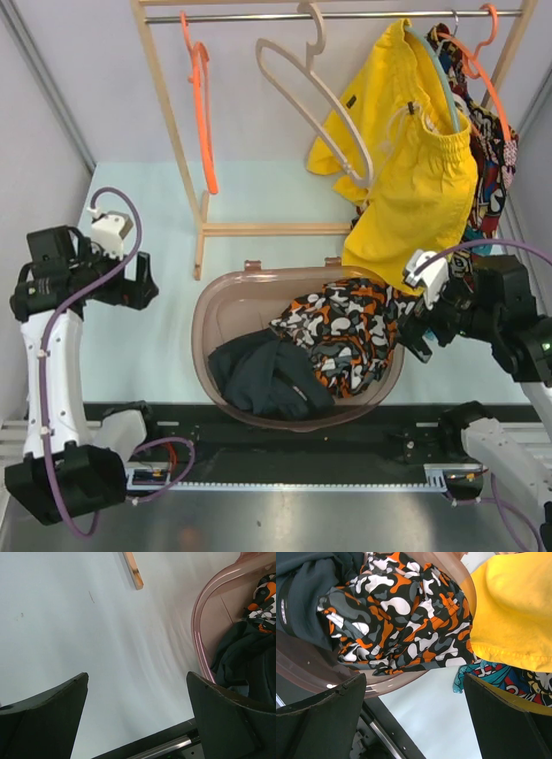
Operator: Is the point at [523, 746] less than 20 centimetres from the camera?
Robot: yes
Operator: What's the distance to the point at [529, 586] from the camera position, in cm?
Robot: 26
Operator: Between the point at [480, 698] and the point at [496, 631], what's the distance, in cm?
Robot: 23
